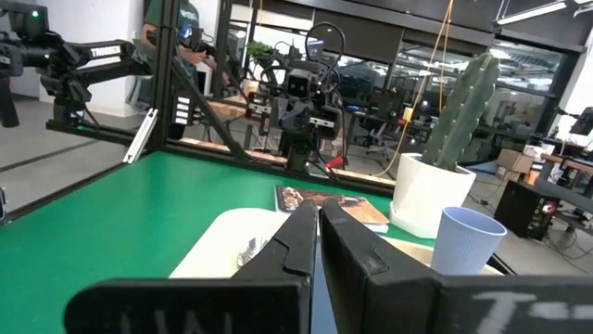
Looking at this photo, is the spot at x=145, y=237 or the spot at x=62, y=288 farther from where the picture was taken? the spot at x=145, y=237
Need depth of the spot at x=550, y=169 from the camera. about 3.33 meters
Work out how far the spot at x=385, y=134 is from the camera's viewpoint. about 4.77 meters
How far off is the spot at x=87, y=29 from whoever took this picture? about 3.63 meters
